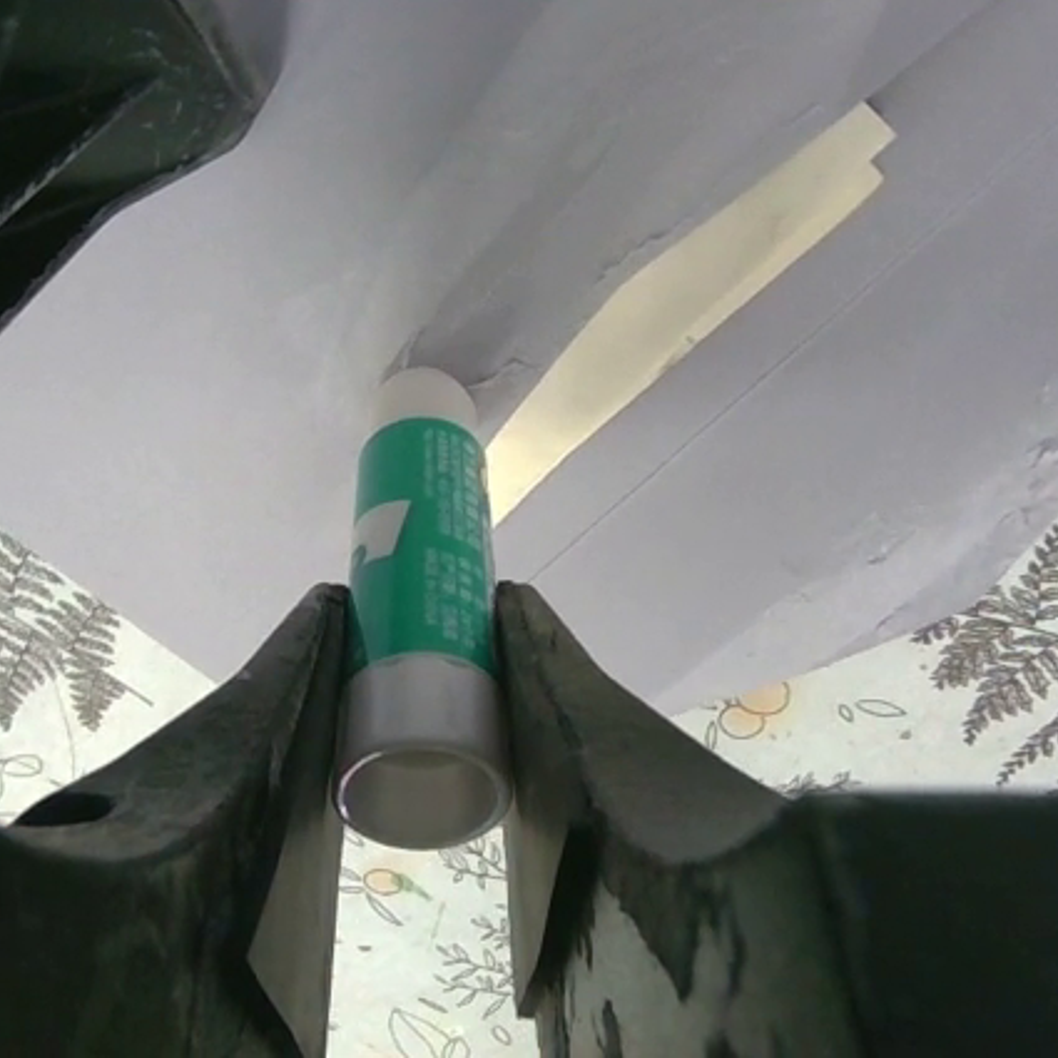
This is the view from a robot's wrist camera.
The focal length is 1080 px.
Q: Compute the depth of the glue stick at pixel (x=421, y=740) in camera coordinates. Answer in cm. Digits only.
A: 11.1
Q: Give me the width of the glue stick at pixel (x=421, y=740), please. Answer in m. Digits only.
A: 0.016
